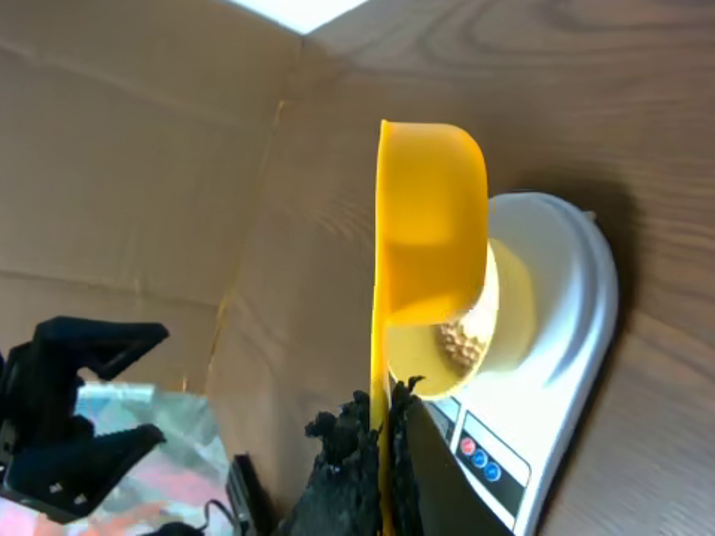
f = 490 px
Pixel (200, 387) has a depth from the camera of 1104 mm.
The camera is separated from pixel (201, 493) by 1169 mm.
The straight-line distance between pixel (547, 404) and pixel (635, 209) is 131 mm.
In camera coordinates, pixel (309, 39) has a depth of 941 mm.
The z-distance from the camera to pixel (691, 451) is 237 mm.
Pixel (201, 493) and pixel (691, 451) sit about 1169 mm from each other.
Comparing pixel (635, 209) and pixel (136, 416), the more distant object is pixel (136, 416).
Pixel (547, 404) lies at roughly 290 mm from the camera.
